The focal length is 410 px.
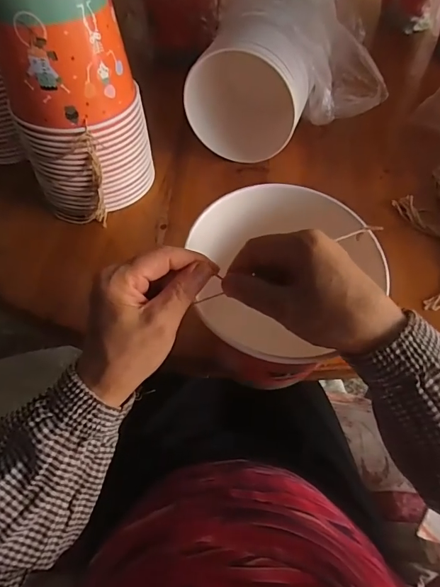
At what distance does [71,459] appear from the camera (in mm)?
264

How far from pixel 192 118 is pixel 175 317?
43.8cm

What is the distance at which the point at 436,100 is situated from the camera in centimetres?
63.0

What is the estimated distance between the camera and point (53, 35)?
426 mm

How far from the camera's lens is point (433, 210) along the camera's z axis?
55.2 cm

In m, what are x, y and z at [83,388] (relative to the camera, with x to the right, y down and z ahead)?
(-0.086, 0.060, 0.266)

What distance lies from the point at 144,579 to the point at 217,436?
26.3cm

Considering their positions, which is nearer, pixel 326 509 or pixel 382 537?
pixel 326 509

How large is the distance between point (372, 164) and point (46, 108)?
1.515 ft

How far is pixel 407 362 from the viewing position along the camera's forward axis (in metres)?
0.24

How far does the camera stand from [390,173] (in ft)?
2.03

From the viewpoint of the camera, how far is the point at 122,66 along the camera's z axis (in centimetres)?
49.6

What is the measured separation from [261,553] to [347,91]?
2.145 ft

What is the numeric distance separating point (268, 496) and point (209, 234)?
0.24m

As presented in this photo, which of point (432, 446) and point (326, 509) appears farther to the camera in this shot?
point (326, 509)

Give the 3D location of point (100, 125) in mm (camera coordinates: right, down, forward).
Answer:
(-142, -202, 502)

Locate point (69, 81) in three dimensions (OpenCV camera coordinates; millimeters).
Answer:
(-163, -230, 456)

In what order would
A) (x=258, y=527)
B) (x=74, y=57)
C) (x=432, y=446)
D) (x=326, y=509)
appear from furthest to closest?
(x=74, y=57)
(x=326, y=509)
(x=258, y=527)
(x=432, y=446)

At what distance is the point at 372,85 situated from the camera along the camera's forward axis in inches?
25.40

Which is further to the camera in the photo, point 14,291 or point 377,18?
point 377,18

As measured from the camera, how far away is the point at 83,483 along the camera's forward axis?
0.28 m

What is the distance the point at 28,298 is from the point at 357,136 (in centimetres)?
56.5

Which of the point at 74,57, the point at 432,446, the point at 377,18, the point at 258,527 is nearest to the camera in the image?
the point at 432,446
